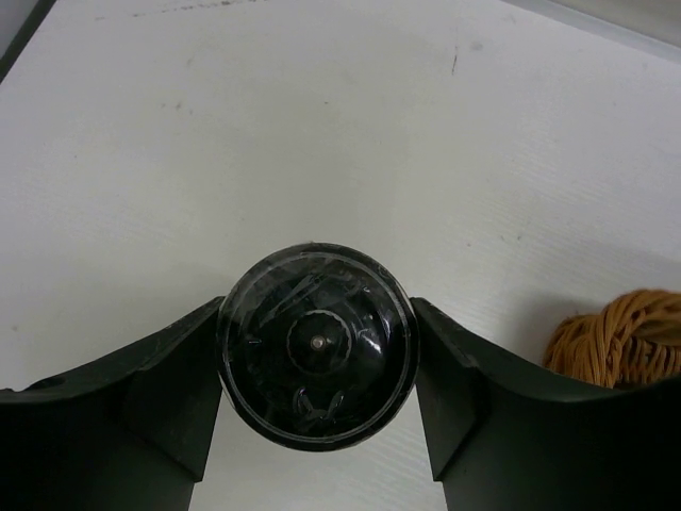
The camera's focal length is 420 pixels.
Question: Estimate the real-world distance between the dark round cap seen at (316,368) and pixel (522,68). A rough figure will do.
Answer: The dark round cap seen at (316,368) and pixel (522,68) are 281 millimeters apart.

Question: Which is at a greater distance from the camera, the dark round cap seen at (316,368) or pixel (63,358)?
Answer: Between the dark round cap seen at (316,368) and pixel (63,358), the one lying at greater depth is pixel (63,358).

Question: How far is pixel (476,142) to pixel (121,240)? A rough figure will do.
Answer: Measured point to point, pixel (476,142) and pixel (121,240) are 245 millimeters apart.

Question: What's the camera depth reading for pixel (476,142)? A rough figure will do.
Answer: The z-distance from the camera to pixel (476,142) is 283 millimeters.

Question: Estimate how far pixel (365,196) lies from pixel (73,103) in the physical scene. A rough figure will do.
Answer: The estimated distance from pixel (365,196) to pixel (73,103) is 214 millimeters.

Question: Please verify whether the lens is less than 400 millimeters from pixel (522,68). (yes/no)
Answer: Yes.

